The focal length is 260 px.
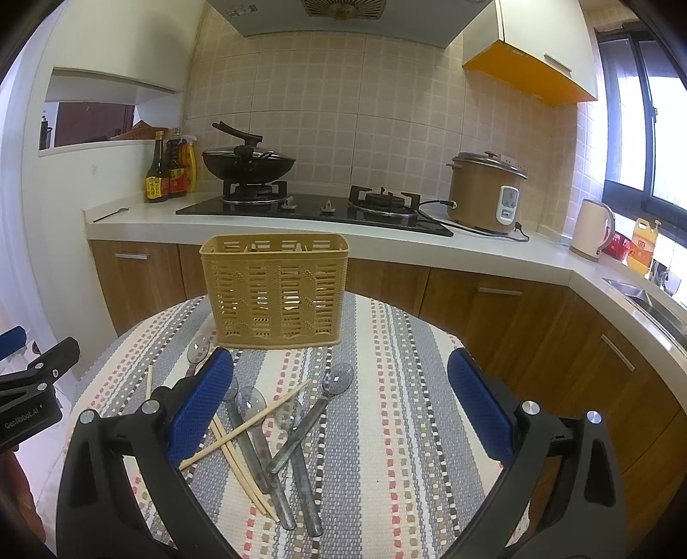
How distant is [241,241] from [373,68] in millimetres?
975

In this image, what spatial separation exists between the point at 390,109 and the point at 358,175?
0.316 meters

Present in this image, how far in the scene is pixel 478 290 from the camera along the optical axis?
58.0 centimetres

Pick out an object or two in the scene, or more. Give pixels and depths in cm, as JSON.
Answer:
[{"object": "tan slotted plastic utensil basket", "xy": [275, 290], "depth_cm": 32.0}]

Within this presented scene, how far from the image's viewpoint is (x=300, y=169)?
1.017 m

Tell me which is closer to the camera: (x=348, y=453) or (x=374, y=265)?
(x=348, y=453)

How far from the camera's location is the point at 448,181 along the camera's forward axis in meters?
1.016

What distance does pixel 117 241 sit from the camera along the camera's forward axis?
538 mm

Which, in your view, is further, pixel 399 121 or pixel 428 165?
pixel 428 165

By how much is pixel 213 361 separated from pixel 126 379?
1.023ft

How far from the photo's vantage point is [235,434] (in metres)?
0.224

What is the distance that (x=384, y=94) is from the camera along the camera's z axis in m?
0.874

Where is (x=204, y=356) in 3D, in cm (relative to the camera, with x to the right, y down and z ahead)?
(-19.4, 10.8, 32.4)

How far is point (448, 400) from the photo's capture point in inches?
11.33

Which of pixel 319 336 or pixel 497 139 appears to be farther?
pixel 497 139

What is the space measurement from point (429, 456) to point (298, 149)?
108.1cm

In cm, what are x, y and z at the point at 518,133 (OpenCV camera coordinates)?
(81.9, -68.0, 88.6)

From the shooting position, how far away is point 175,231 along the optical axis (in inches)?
20.59
